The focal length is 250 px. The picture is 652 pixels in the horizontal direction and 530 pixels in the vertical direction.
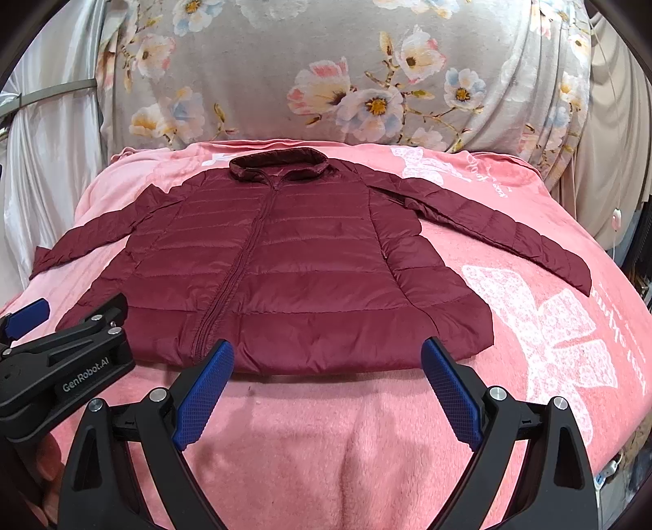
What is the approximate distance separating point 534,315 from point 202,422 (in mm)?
382

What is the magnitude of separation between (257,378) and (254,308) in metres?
0.07

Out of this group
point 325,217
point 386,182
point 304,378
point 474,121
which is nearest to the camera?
point 304,378

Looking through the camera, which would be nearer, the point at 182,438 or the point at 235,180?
the point at 182,438

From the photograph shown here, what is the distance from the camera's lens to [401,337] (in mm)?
202

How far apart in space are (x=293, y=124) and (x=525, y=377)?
31.60 inches

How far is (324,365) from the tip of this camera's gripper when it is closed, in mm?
70

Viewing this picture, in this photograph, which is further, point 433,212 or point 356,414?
point 433,212

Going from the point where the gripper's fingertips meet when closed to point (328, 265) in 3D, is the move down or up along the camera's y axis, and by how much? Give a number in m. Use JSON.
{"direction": "up", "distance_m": 0.047}

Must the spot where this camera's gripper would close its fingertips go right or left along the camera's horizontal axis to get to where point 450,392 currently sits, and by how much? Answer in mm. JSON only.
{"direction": "right", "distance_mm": 45}

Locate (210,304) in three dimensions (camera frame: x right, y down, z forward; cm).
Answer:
(-11.9, 3.0, 23.7)

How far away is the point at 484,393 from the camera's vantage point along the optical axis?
69 millimetres

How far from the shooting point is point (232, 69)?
1.600ft

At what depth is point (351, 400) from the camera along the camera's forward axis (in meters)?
0.20

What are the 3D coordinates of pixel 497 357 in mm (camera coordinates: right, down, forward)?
(189, 92, 225)

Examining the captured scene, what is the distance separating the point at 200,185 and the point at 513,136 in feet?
3.36

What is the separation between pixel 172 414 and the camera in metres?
0.06

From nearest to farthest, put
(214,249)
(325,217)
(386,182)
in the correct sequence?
(214,249)
(325,217)
(386,182)

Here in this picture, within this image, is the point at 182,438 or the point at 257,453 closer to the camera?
the point at 182,438

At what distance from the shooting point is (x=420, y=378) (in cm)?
20.4

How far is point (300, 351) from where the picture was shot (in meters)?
0.20

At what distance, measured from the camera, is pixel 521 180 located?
0.65 metres

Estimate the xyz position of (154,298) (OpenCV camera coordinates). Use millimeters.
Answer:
(-199, 27, 240)

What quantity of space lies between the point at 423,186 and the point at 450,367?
19.72 inches

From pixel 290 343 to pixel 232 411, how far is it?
3.26 inches

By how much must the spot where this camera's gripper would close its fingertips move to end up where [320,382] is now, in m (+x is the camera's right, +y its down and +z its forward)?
(-0.007, 0.058, 0.079)

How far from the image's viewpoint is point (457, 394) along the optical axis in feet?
0.24
